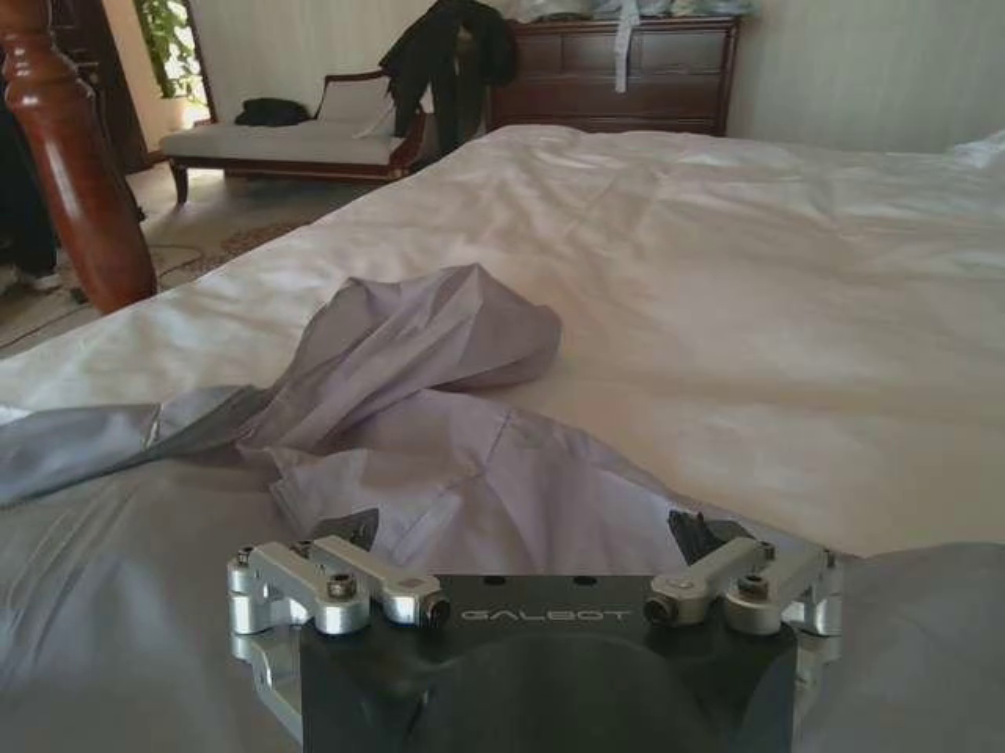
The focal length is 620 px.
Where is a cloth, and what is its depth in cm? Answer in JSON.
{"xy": [420, 61], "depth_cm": 277.7}
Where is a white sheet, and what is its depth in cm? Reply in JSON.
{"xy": [782, 312], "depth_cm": 61.3}
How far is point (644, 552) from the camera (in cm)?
35.4
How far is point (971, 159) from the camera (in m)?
1.309
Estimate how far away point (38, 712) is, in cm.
25.1
